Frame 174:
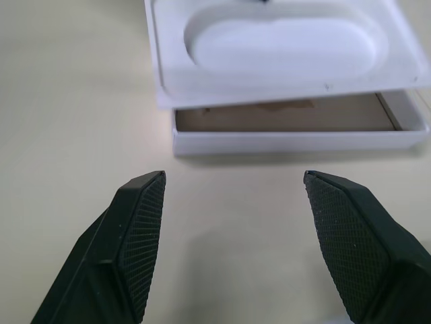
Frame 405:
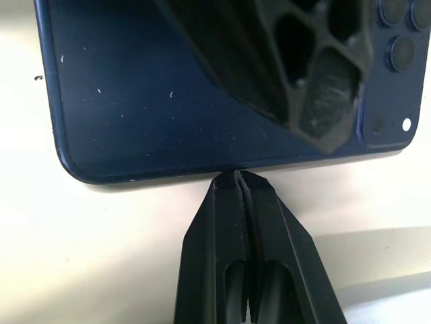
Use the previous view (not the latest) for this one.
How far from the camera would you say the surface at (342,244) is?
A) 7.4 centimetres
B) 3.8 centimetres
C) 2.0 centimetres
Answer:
A
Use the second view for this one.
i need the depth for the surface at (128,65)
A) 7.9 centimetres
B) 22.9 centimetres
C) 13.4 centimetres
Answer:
A
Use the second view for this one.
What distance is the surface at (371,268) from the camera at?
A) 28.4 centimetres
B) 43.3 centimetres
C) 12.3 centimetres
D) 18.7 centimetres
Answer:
C
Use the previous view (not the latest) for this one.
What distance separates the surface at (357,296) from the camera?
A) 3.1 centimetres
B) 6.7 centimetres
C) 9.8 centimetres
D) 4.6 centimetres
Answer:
B
